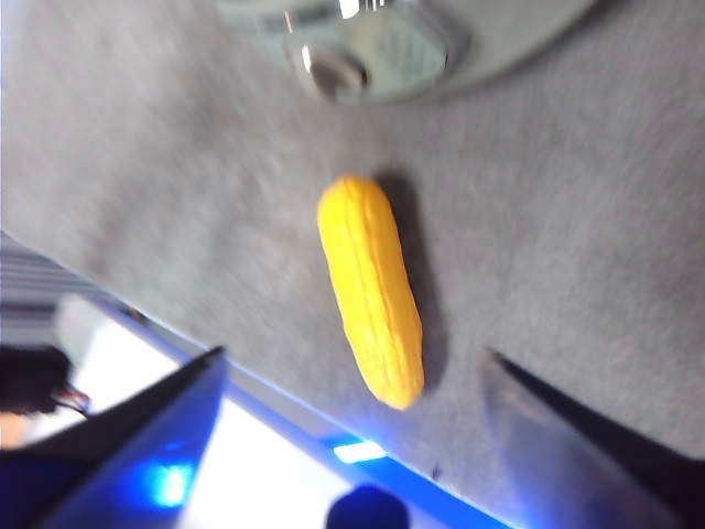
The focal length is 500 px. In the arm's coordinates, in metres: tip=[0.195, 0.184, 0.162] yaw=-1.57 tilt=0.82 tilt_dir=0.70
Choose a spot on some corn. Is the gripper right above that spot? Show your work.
Corn: at (370, 290)
Where the gripper would land: (365, 382)
Offset right in the image ≈ -0.076 m
Offset up in the image ≈ 0.047 m
Image right, in the arm's axes = (cos(yaw), sin(yaw)) = (cos(-1.57), sin(-1.57)) = (0.001, -1.000)
Image up, in the arm's axes = (-sin(yaw), cos(yaw)) = (1.000, 0.001)
Move = offset right × image right + offset up × image up = -0.076 × (0.001, -1.000) + 0.047 × (1.000, 0.001) = (0.047, 0.076) m
Goal = tip + move = (0.195, 0.184) + (0.047, 0.076) = (0.242, 0.260) m
Length of the move = √(0.047² + 0.076²) = 0.089 m
Lined up (within 0.02 m)? 0.089 ≥ 0.02, so no
